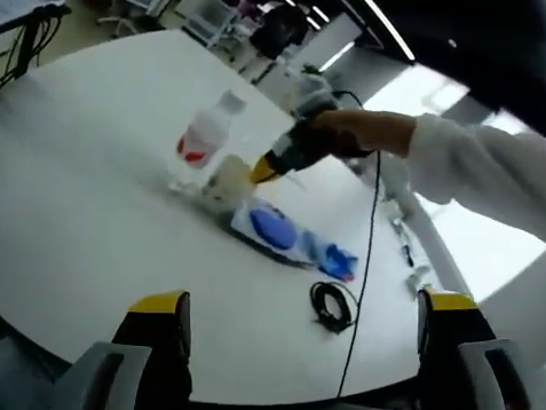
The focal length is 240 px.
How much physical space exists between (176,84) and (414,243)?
6.049ft

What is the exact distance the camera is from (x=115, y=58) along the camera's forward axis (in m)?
0.406

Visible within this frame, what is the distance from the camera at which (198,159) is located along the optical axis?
0.318 meters

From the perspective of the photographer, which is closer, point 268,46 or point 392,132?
point 392,132

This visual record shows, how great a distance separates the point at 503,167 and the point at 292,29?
9.006ft

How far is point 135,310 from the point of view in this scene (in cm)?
8.7

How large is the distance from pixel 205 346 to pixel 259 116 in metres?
0.774

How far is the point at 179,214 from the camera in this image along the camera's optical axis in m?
0.337

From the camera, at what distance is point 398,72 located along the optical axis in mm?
3734

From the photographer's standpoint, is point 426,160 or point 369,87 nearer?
point 426,160

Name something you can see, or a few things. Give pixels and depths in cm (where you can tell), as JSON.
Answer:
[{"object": "clear plastic bottle", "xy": [207, 134]}, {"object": "round white table", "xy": [79, 196]}, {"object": "coiled black cable", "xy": [332, 305]}, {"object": "white-and-blue tissue pack", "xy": [276, 229], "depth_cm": 47.1}, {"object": "pale paper cup", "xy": [226, 179], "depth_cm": 35.7}]

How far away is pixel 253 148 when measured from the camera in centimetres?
64.6

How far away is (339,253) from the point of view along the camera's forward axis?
55.7 centimetres

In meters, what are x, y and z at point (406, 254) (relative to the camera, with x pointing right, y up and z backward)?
(0.747, -0.292, -1.200)

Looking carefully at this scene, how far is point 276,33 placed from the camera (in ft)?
7.136

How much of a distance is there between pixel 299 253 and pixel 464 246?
234.3cm

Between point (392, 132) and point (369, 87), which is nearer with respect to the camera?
point (392, 132)

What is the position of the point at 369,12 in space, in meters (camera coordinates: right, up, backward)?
(1.850, 3.901, -3.462)
